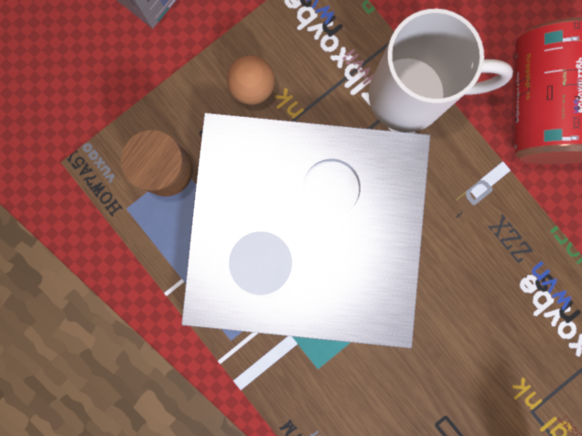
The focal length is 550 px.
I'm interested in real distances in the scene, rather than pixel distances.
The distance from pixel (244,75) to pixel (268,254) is 156 millimetres.
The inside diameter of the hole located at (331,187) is 51 millimetres.
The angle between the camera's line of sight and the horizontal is 87 degrees.
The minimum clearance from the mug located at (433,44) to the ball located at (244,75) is 87 millimetres.
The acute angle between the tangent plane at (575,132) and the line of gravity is 80 degrees.
